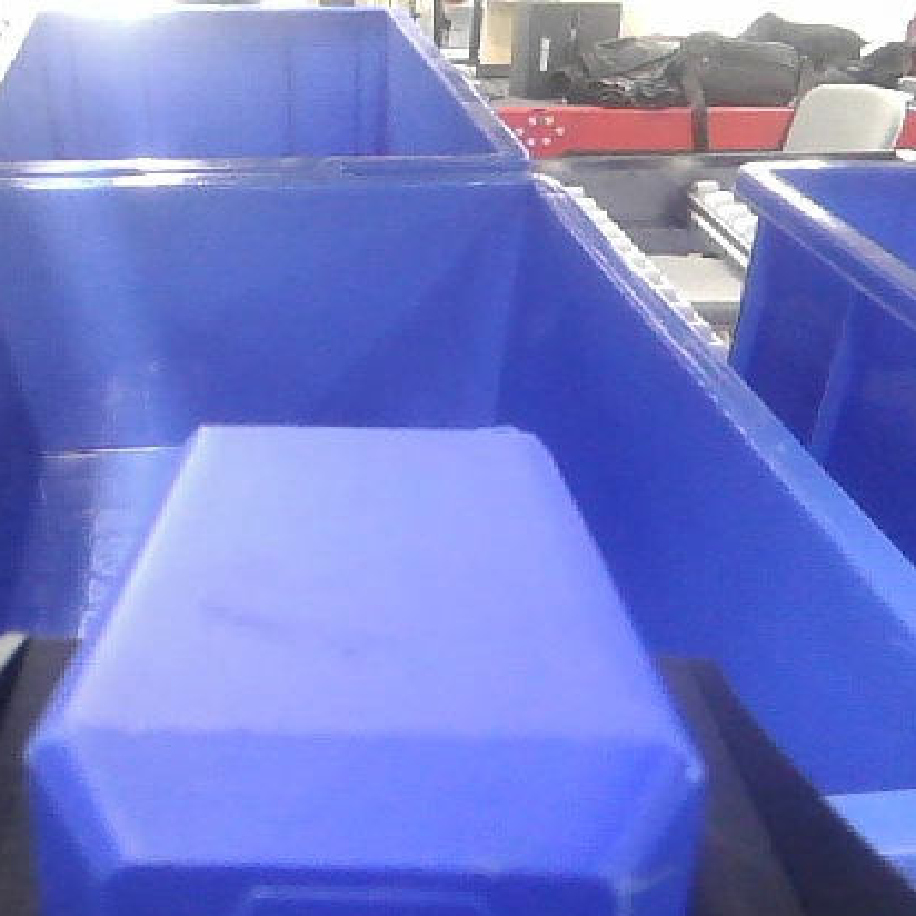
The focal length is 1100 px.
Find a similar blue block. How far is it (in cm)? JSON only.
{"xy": [361, 745], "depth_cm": 6.8}
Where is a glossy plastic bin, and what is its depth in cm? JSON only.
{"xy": [341, 90], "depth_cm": 98.4}
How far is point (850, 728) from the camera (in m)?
0.327
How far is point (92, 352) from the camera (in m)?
0.625
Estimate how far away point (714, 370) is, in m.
0.425
